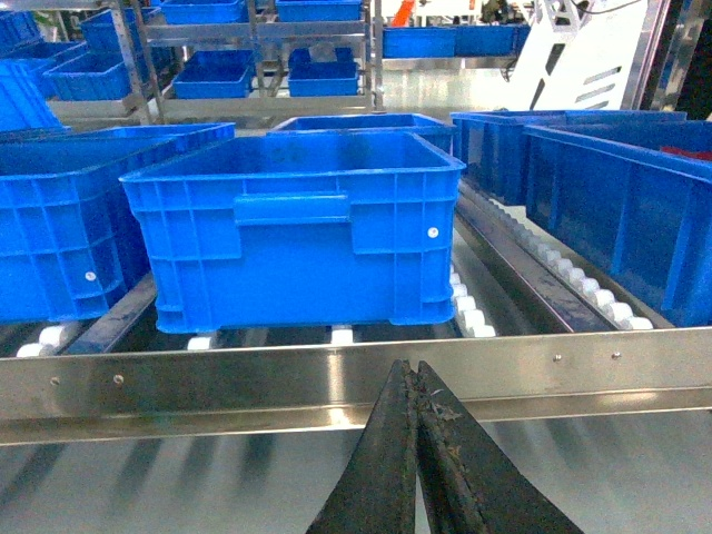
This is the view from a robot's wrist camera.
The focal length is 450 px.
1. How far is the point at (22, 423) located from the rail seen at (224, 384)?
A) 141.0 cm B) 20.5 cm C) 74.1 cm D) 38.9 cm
B
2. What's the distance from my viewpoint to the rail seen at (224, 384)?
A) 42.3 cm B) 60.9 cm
A
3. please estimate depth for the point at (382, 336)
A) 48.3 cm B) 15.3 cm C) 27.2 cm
A
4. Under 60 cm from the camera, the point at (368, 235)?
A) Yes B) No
A
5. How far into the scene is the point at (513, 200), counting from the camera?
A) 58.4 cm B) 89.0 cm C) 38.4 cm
B
